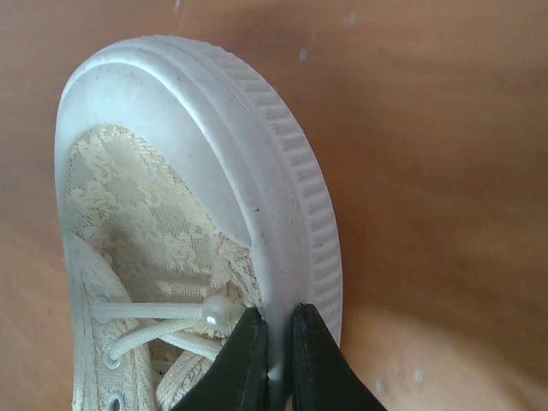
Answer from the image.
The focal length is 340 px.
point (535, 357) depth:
10.1 cm
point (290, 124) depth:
9.7 cm
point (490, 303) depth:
10.8 cm
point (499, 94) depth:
11.1 cm
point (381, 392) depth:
12.5 cm
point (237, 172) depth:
8.5 cm
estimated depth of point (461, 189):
11.5 cm
